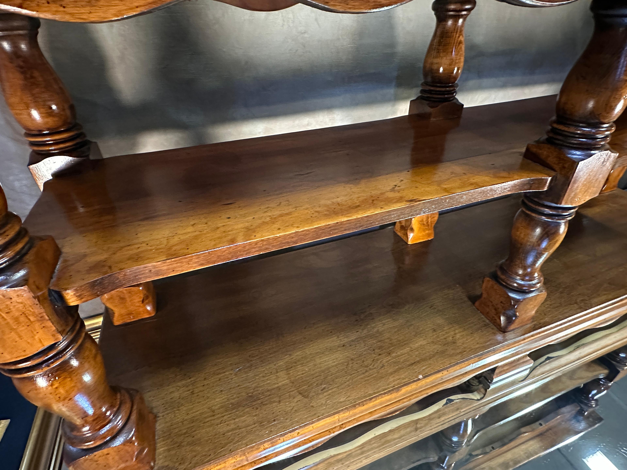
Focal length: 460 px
[request] From the viewpoint of this shot, is the carved foot @ column 508, row 304 under 50in away? (yes/no)
[reply] yes
[request] Please report the distance between the lens and point column 253, row 391.
[reply] around 19in
[request] How far away does point column 209, row 15 sit from the point where this was shot?
[reply] around 21in
[request] Range to point column 482, row 352?
[reply] around 21in
[request] Please give distance of point column 209, row 15 from the carved foot @ column 508, row 304.
[reply] around 19in
[request] Tell me the distance from the viewpoint to point column 472, row 302.
[reply] around 23in
